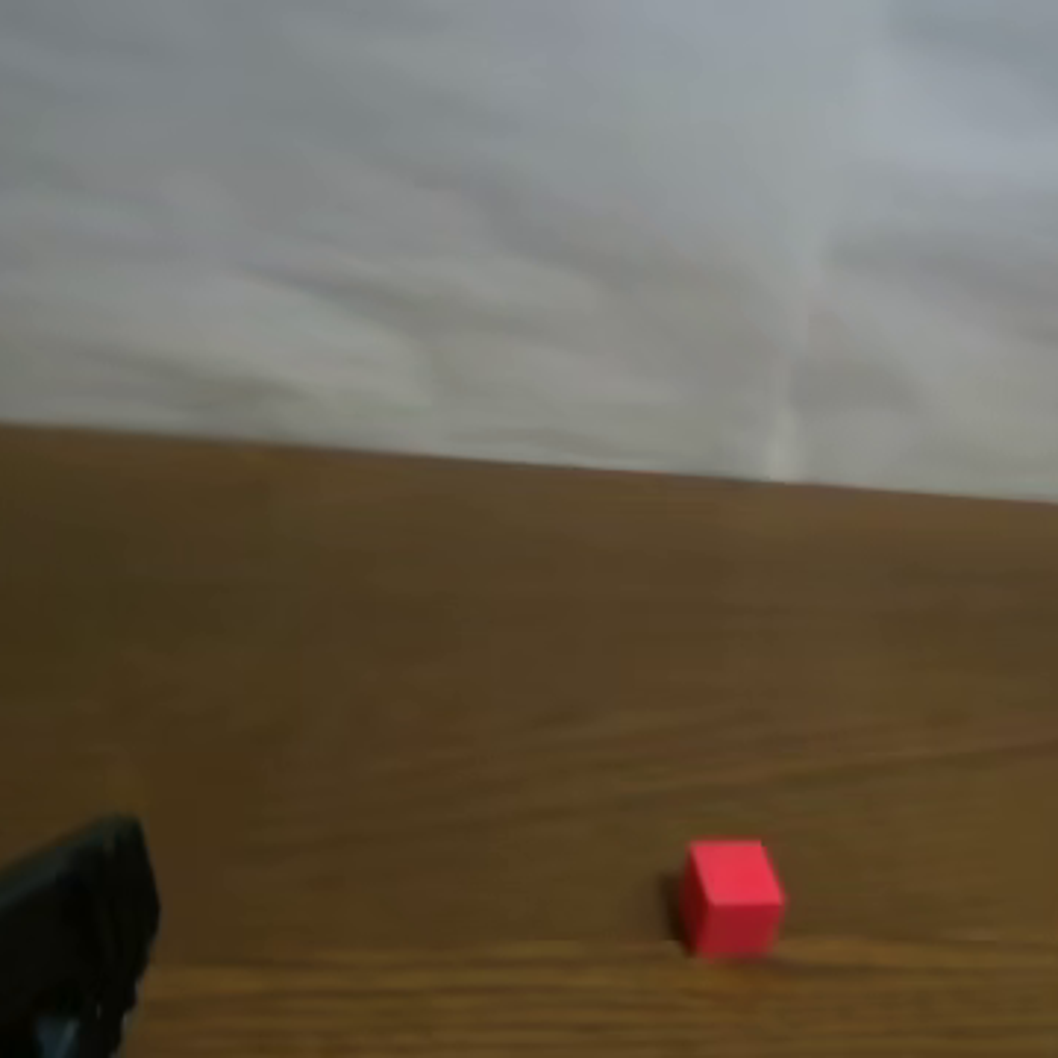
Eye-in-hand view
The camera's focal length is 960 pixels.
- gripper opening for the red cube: 0.034 meters
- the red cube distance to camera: 0.309 meters
